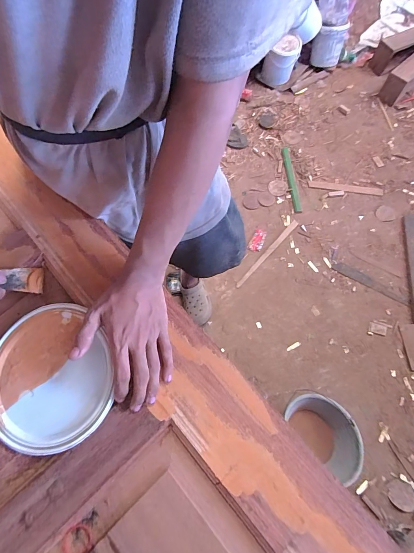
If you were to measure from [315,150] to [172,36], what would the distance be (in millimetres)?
1657

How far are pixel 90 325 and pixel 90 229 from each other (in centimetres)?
16.8

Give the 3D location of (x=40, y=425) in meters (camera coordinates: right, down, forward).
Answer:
(-0.208, 0.185, 0.367)

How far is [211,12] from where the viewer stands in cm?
18.9

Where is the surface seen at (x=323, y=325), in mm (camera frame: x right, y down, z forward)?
(500, 208, 1299)

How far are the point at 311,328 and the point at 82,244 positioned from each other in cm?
109.6

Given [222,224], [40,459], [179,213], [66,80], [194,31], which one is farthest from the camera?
[222,224]

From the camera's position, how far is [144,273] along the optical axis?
1.218 ft

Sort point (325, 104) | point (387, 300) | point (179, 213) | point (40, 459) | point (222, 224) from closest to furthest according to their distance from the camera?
point (179, 213)
point (40, 459)
point (222, 224)
point (387, 300)
point (325, 104)

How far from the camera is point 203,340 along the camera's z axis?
0.40 meters

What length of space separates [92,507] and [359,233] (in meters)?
1.47

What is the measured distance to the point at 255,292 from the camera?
4.386ft

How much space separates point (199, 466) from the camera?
1.184ft

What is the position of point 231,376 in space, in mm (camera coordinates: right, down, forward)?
(30, 127, 381)

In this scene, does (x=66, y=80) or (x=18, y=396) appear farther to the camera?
(x=18, y=396)

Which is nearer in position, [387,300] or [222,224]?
[222,224]

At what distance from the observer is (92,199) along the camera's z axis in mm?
399

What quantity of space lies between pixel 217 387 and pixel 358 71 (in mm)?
2282

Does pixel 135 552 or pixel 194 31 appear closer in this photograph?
pixel 194 31

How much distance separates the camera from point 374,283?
1.34 meters

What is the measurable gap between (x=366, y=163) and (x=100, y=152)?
5.287 ft

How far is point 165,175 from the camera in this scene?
0.30 m

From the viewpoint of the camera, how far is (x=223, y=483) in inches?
13.60
